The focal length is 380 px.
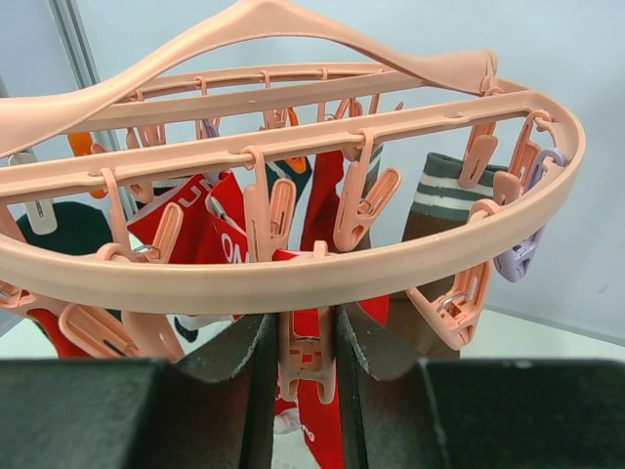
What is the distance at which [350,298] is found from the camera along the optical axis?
10.8 cm

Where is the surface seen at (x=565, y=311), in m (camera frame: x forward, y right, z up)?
(0.670, 0.453, -0.134)

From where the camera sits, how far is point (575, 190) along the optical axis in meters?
0.553

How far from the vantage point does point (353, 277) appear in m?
0.109

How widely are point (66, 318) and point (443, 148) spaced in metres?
0.562

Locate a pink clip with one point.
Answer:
[308, 342]

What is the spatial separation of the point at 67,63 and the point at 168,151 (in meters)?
0.736

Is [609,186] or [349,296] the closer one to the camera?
[349,296]

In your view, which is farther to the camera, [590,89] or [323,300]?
[590,89]

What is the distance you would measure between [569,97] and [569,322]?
1.332 feet

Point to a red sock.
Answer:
(320,430)

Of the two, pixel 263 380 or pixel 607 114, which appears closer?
pixel 263 380

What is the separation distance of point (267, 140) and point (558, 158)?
124 mm

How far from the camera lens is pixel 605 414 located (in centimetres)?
3.1

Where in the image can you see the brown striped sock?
(437, 200)

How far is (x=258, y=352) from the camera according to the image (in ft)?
0.280

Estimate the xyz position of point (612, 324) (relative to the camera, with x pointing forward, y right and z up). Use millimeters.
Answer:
(653, 522, -154)

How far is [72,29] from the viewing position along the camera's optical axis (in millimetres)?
672

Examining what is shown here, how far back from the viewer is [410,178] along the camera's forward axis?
637mm

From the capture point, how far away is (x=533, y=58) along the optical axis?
48.2 cm
